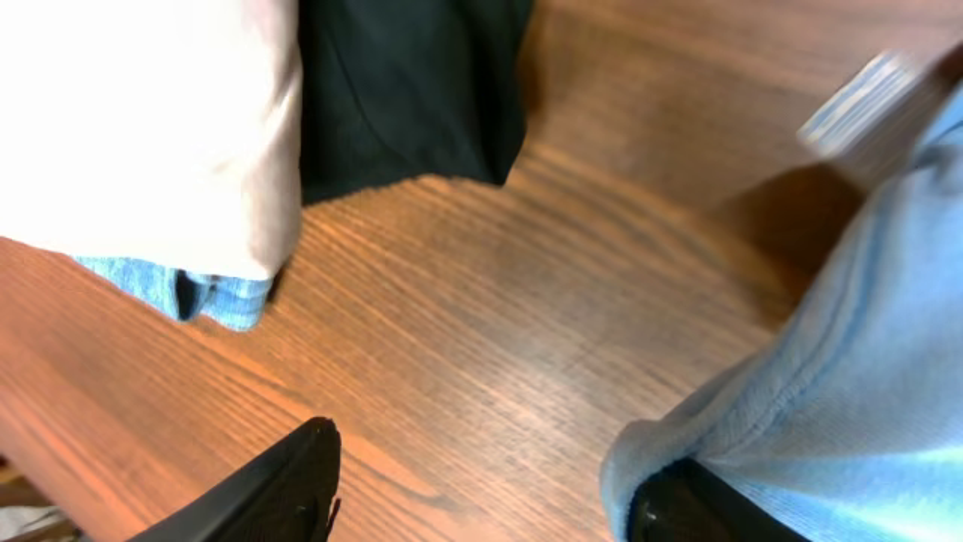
If the dark cloth at (413, 95) were picked up and set down at the blue cloth at (853, 401), it would have traveled across the image to the right.
The way the dark cloth at (413, 95) must go, vertically in the frame, to land at the blue cloth at (853, 401) is down.
